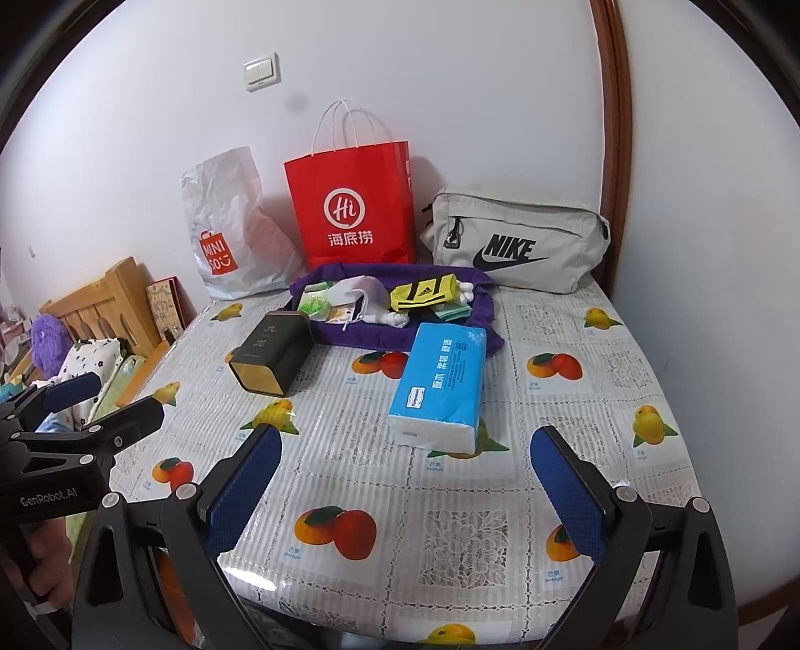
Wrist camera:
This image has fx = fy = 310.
Question: Can you work out the 3D position of the blue tissue pack relative to the camera? Please use x right, y down, z forward and give the numbers in m.
Answer: (0.028, 0.066, 0.298)

